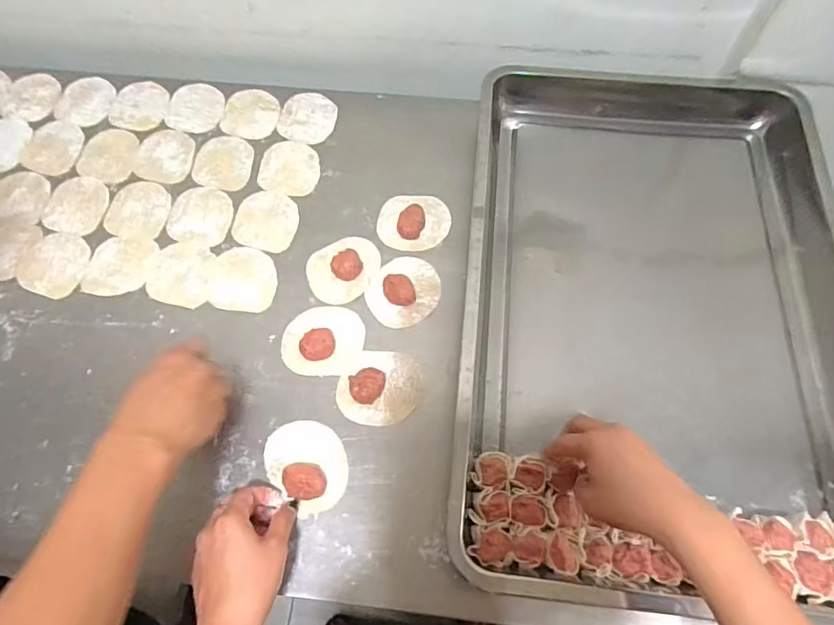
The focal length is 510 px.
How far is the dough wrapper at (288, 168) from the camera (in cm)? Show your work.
Endpoints: (258, 169), (320, 169)
Physical span ≈ 7.8 cm
Span in pixels = 320 − 258 = 62 px
Distance from the camera = focal length × physical span ÷ span in pixels = 510 × 7.8 ÷ 62 = 64.2 cm
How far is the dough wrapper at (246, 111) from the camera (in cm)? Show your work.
Endpoints: (223, 114), (279, 114)
Physical span ≈ 7.6 cm
Span in pixels = 279 − 223 = 56 px
Distance from the camera = focal length × physical span ÷ span in pixels = 510 × 7.6 ÷ 56 = 69.2 cm
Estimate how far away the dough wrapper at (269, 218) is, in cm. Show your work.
Endpoints: (236, 212), (297, 229)
Physical span ≈ 7.6 cm
Span in pixels = √((297 − 236)² + (229 − 212)²) = 63 px
Distance from the camera = focal length × physical span ÷ span in pixels = 510 × 7.6 ÷ 63 = 61.5 cm
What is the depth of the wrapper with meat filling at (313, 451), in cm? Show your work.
Endpoints: (305, 420), (305, 518)
Physical span ≈ 9.2 cm
Span in pixels = 518 − 420 = 98 px
Distance from the camera = focal length × physical span ÷ span in pixels = 510 × 9.2 ÷ 98 = 47.9 cm
